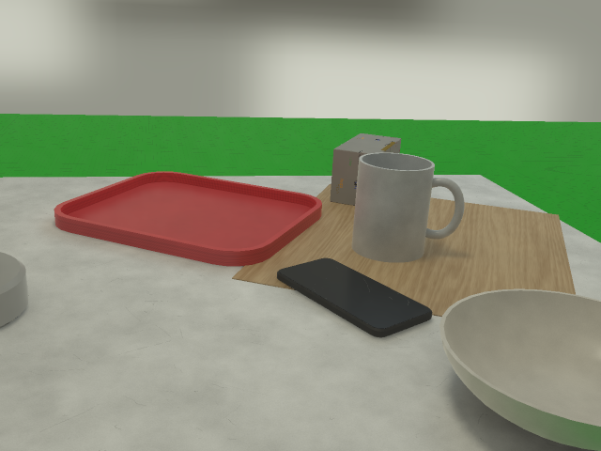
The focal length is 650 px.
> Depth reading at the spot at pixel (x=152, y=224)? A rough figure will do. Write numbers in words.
Seventy-six centimetres
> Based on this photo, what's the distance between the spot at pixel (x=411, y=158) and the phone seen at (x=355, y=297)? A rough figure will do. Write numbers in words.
Twenty-one centimetres
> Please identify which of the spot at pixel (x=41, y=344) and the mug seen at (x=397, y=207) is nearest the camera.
The spot at pixel (x=41, y=344)
